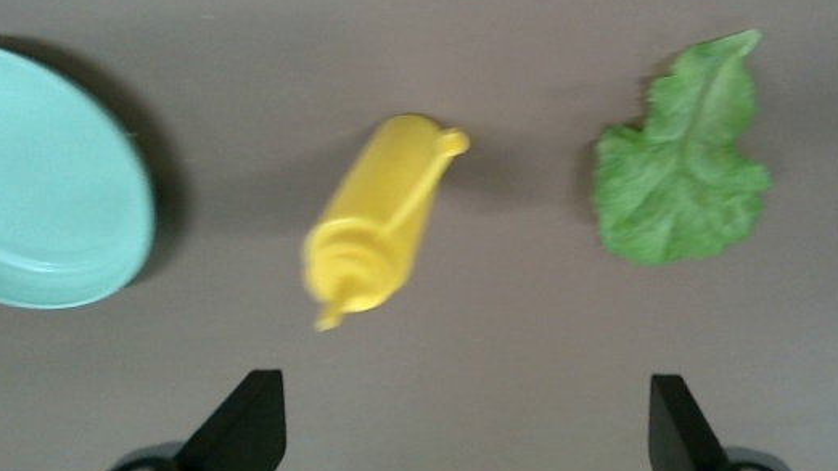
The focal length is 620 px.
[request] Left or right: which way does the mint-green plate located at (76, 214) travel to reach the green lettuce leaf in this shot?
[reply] right
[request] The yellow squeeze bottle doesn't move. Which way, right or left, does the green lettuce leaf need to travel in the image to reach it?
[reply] left
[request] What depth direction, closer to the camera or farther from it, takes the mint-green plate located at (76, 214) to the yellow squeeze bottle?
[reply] closer
